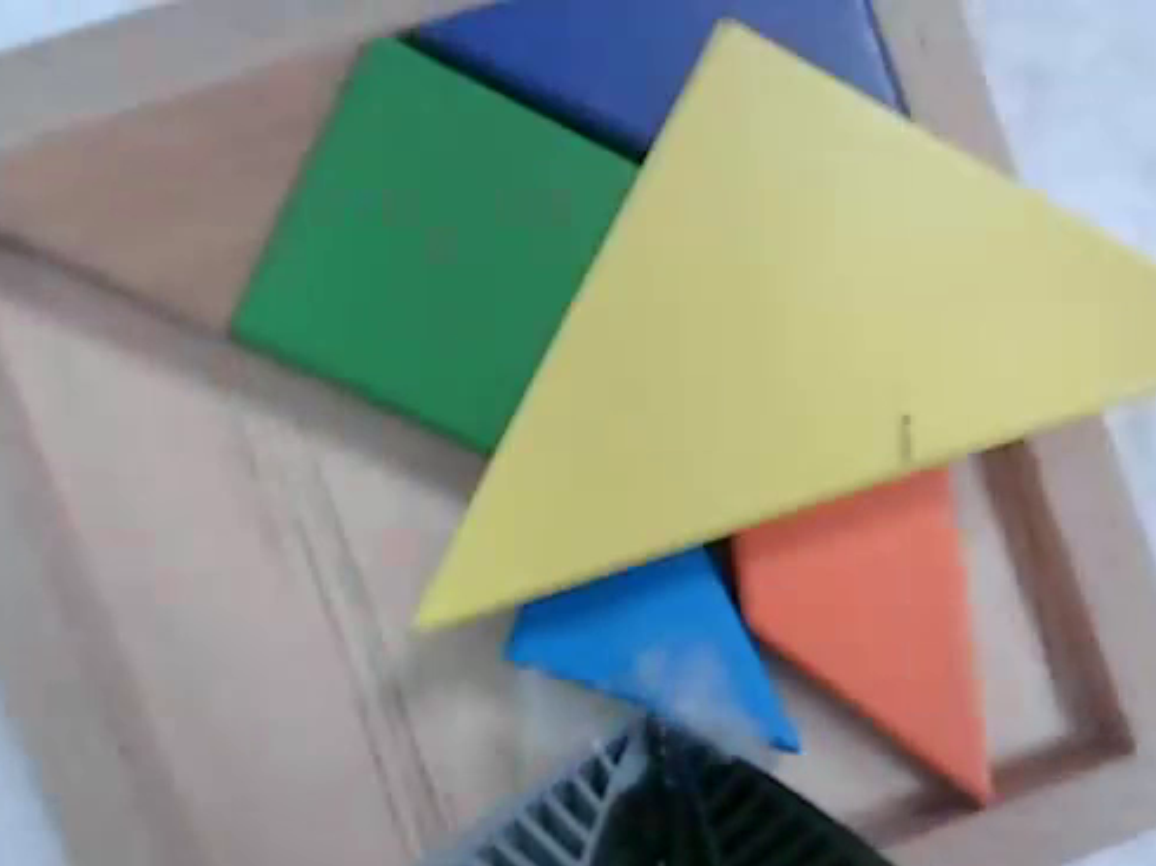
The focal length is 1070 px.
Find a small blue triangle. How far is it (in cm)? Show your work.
Location: (654, 650)
Edges: (646, 708), (708, 550)
Apparent size = √((708 - 646)² + (708 - 550)²) = 170 px
Actual size ≈ 1.7 cm
Depth = focal length × actual size / apparent size = 1070 × 1.7 / 170 = 10.7 cm
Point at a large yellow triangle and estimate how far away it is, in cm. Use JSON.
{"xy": [843, 357], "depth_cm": 10.0}
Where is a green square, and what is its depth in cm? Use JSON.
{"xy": [439, 234], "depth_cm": 10.4}
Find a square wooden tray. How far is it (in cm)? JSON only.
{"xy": [178, 706], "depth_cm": 10.9}
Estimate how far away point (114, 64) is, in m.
0.103
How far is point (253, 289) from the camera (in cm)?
10.2
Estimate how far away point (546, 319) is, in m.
0.105
